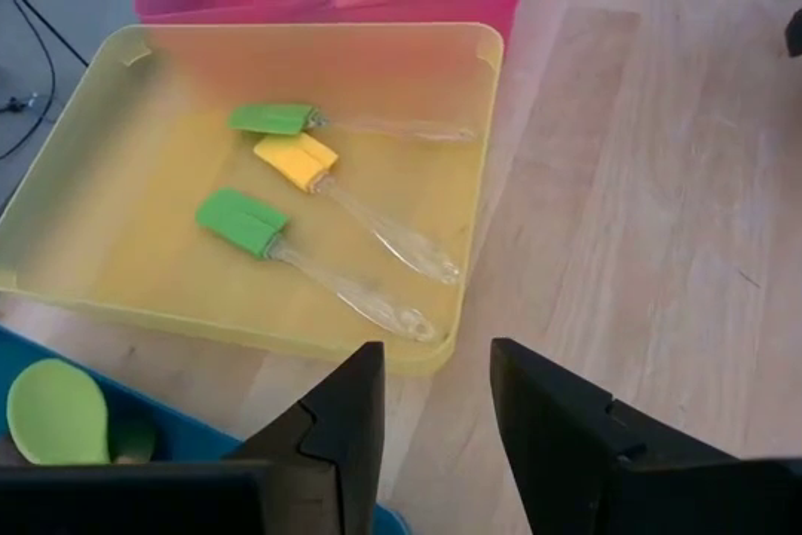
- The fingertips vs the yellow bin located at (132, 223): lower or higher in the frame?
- Lower.
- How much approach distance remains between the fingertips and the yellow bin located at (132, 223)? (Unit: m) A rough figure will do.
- Approx. 0.23 meters.
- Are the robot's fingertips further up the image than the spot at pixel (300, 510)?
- Yes.
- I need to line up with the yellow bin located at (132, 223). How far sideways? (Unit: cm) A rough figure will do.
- 19 centimeters left.
